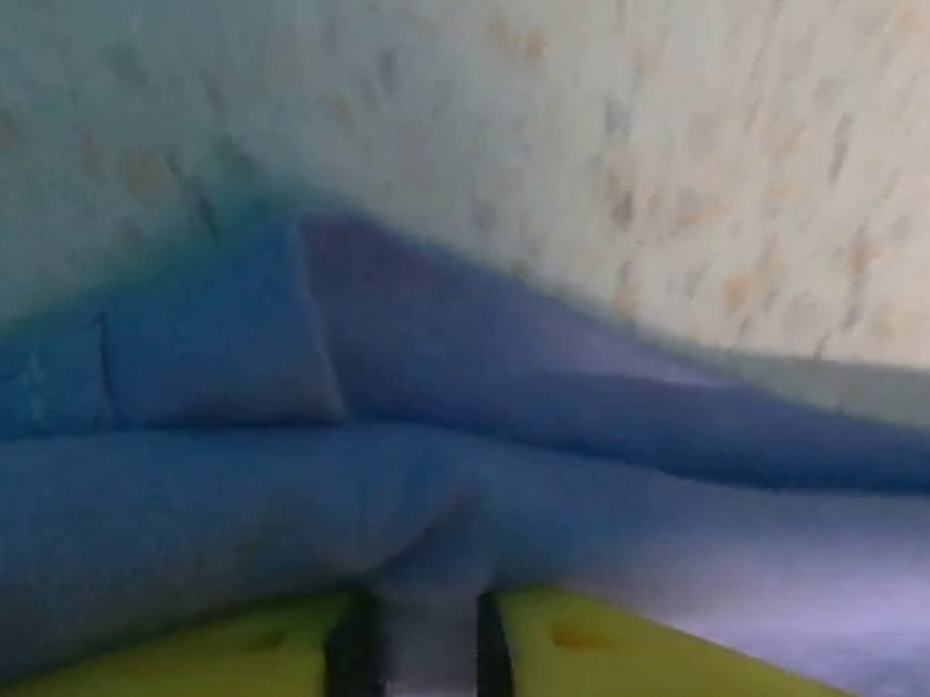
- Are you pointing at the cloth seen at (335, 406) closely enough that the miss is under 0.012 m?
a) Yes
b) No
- b
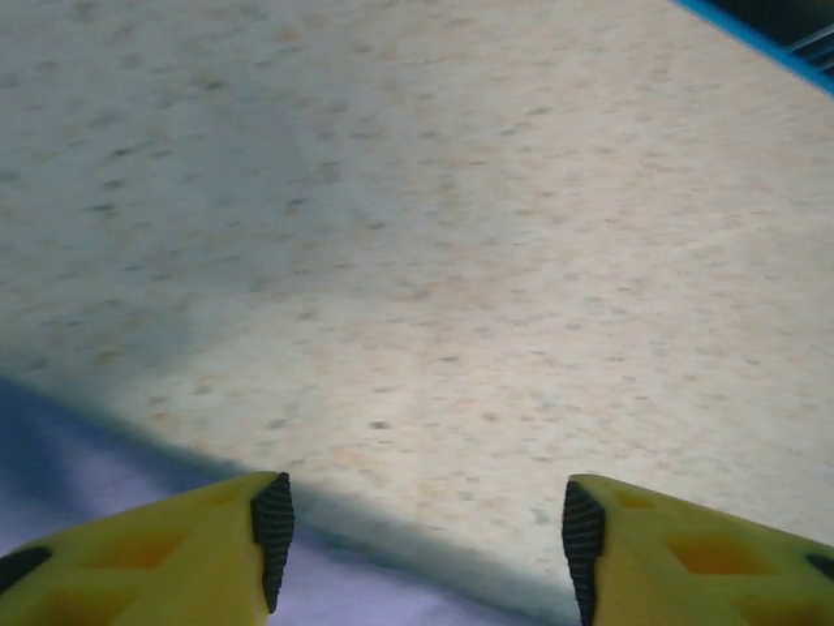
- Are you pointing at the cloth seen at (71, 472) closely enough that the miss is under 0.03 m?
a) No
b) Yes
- a
